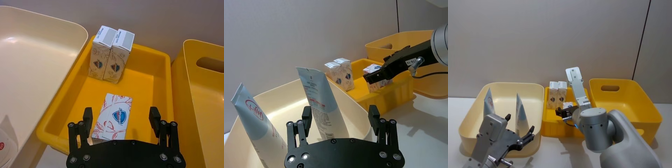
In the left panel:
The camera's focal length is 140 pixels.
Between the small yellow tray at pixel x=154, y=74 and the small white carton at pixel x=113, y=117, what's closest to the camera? The small white carton.
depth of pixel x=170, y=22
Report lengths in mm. 269 mm.
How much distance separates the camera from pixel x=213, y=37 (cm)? 27.3 cm.
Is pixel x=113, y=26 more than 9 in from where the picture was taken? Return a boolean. True
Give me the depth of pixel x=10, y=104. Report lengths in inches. 10.0 in.
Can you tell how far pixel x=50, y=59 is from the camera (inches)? 13.3 in.
